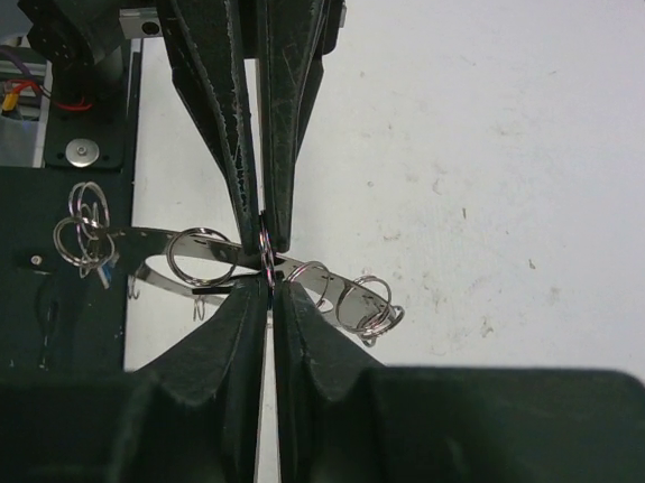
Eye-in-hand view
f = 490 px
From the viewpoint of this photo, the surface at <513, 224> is 56.1 cm away.
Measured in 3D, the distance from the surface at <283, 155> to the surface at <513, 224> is 48.4 cm.
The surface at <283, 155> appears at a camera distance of 13.0 cm.
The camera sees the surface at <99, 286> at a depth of 40.8 cm.
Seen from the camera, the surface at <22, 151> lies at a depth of 42.0 cm.
